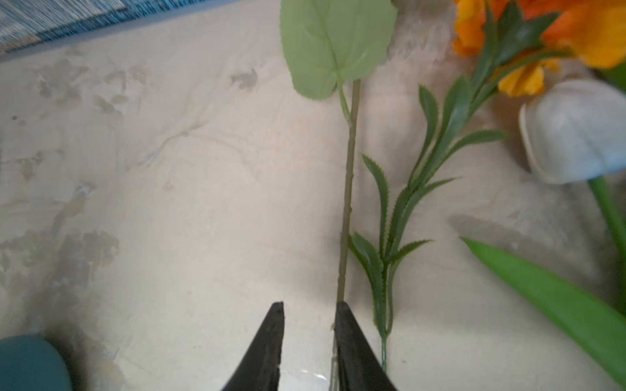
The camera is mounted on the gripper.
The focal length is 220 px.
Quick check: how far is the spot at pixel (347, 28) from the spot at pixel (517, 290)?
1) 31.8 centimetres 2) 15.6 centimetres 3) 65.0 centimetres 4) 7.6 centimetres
2
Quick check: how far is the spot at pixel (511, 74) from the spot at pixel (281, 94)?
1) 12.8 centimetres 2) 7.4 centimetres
1
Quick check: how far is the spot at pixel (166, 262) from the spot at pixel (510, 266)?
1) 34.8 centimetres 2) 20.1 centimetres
2
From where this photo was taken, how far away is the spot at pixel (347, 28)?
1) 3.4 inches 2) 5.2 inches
2
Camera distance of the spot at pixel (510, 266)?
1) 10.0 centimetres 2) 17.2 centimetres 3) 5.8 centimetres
1
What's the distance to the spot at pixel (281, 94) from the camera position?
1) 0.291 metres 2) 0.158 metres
2
